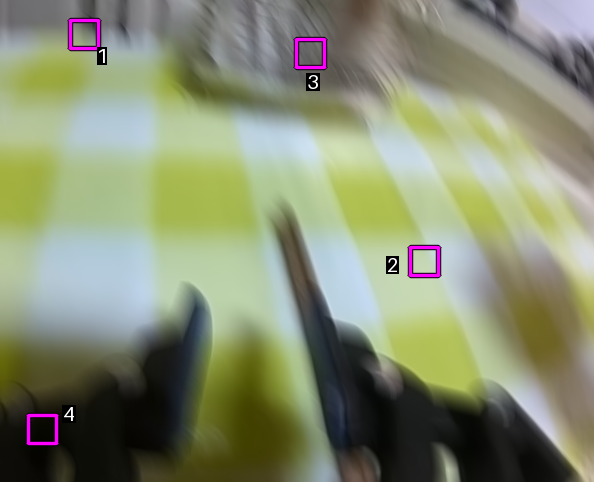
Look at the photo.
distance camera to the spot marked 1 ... 53 centimetres
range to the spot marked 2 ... 24 centimetres
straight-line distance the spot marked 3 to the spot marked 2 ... 16 centimetres
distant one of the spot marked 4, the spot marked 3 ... the spot marked 3
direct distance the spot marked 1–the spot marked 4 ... 70 centimetres
